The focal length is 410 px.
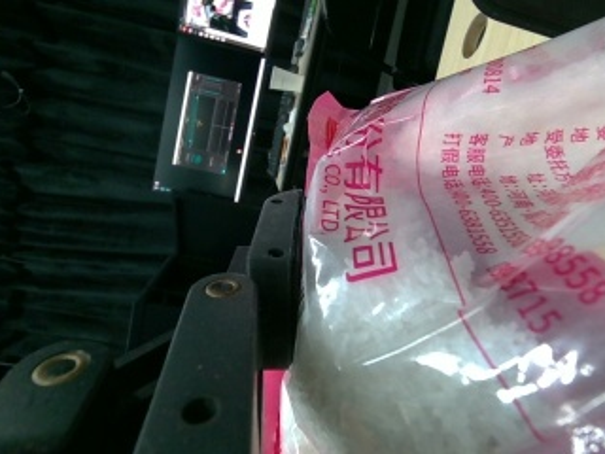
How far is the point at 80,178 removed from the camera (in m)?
2.119

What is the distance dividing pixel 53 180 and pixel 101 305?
0.691m

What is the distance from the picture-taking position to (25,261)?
7.296 feet

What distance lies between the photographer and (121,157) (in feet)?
6.845

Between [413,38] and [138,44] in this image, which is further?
[138,44]

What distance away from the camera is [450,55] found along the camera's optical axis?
1.633ft

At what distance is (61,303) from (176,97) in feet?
4.492

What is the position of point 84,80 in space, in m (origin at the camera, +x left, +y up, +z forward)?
(1.054, 0.710, 2.028)

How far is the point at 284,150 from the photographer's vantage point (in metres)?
1.311

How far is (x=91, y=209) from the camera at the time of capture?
214.8 cm

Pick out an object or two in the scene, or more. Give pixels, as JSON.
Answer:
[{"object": "bag", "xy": [515, 248]}]

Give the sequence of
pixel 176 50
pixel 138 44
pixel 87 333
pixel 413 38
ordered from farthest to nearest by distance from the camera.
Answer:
pixel 87 333, pixel 138 44, pixel 176 50, pixel 413 38

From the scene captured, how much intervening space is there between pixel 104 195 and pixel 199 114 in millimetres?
813

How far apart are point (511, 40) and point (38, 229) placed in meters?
2.400

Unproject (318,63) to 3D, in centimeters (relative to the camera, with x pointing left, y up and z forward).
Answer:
(-4.8, 47.0, 117.2)

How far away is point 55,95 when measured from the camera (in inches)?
80.61

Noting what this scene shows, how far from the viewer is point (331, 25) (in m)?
1.074

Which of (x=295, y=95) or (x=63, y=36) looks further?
(x=63, y=36)
